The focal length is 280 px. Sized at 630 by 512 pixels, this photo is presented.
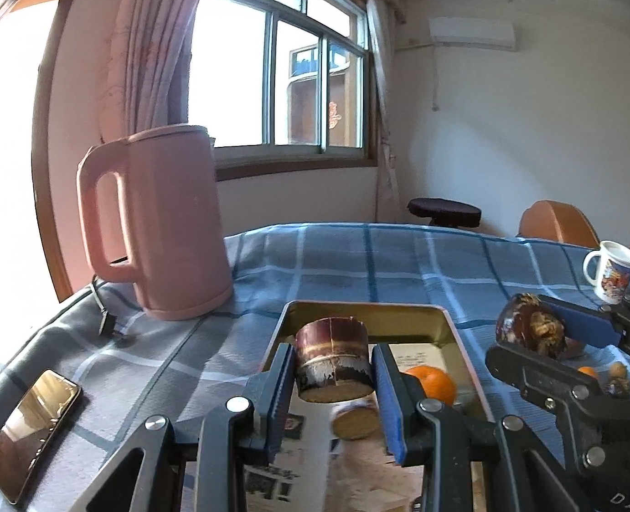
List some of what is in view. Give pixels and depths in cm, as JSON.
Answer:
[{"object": "gold tray", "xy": [365, 313], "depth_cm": 25.5}, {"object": "pink kettle", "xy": [160, 224], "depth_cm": 27.8}, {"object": "blue checked desk", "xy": [374, 256], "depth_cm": 40.7}]

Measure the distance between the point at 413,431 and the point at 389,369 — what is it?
0.093 feet

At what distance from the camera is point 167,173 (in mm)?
265

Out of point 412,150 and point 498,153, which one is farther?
point 412,150

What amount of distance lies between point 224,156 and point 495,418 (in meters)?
1.330

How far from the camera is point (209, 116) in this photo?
1115mm

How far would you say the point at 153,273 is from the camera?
11.39 inches

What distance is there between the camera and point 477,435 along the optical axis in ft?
0.191

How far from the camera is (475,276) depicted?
0.371m

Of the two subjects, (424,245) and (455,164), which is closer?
(424,245)

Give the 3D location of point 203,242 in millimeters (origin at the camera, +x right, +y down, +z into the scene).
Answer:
(-134, -17, 318)

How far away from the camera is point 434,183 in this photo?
240.2 cm

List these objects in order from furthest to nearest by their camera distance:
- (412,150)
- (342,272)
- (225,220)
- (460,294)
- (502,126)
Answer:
(412,150) → (502,126) → (225,220) → (342,272) → (460,294)

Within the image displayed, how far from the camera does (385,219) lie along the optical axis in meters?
2.504

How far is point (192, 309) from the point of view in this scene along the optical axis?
311mm

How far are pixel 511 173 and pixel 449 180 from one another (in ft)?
1.973

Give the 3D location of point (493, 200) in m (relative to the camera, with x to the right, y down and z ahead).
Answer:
(1.574, -0.531, 2.109)

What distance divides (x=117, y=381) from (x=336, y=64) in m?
2.315
